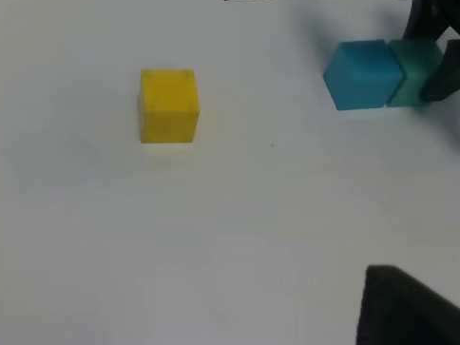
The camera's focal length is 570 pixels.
### Which is closer to the gripper's fingertips, the yellow cube at (169, 106) or the blue cube at (363, 74)?
The yellow cube

### Where the yellow cube at (169, 106) is the reference, is the teal-green cube at (418, 57) right or left of it in the photo?
Right

### If the gripper moves 6 in straight forward, do its fingertips overshoot the position level with the teal-green cube at (418, 57)?
No

